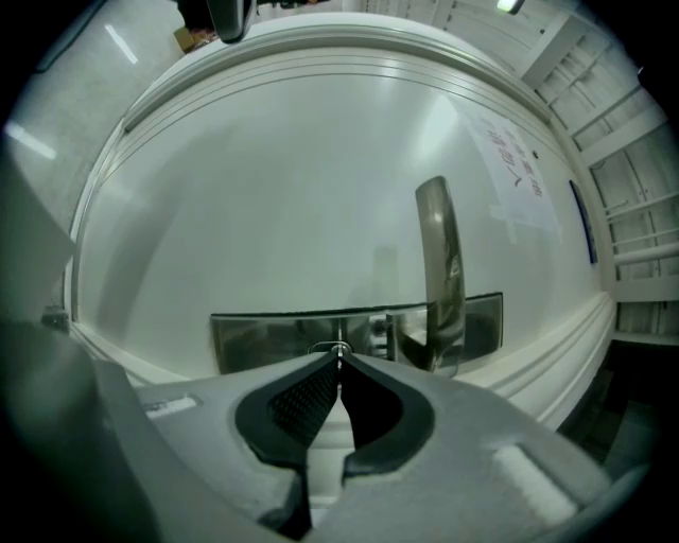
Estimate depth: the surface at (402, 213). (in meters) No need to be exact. approximately 0.15m
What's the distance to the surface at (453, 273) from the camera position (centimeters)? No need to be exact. approximately 8cm
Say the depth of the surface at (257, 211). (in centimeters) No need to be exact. approximately 15cm
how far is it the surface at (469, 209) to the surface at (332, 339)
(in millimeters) approximately 211mm
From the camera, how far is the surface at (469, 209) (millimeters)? approximately 153mm
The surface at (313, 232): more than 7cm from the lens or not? yes
